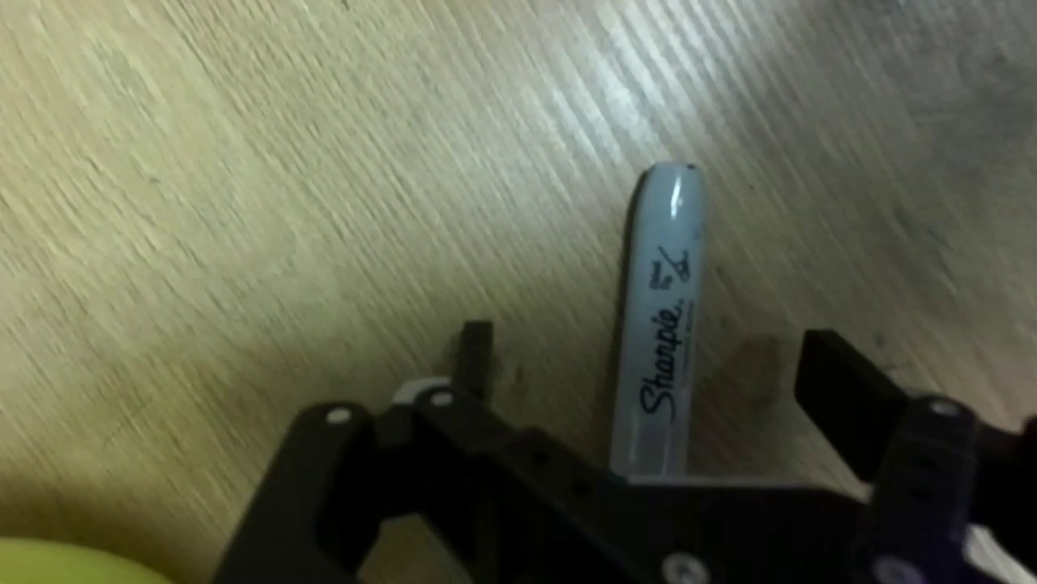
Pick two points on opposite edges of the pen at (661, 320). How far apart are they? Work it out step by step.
Physical size ≈ 2.0 cm
Opposite edges: (621, 318), (695, 323)
Apparent size = √((695 − 621)² + (323 − 318)²) = 74 px
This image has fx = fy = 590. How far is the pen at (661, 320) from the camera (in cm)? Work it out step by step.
Depth = focal length × physical size / apparent size = 590 × 2.0 / 74 = 15.9 cm
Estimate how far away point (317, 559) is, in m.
0.08
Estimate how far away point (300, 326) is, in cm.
17.2
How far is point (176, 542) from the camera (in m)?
0.18
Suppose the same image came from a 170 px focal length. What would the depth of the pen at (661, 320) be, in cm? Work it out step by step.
Depth = focal length × physical size / apparent size = 170 × 2.0 / 74 = 4.6 cm
